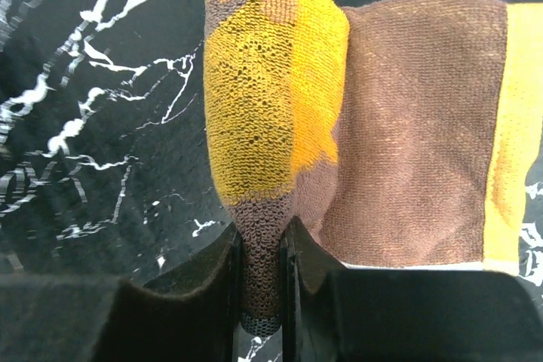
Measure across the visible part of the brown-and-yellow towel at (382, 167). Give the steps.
Actual size ≈ 12.9 cm
Edge pixels: (211, 167), (529, 167)
Size in pixels = 529 - 211 = 318 px
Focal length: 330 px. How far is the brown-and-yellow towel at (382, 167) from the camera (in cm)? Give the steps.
Distance = focal length * actual size / size in pixels = 330 * 12.9 / 318 = 13.4 cm
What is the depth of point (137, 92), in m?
0.186
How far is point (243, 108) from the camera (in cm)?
11.4
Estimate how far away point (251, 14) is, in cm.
11.3
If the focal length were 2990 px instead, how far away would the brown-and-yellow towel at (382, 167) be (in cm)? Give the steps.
Distance = focal length * actual size / size in pixels = 2990 * 12.9 / 318 = 121.3 cm
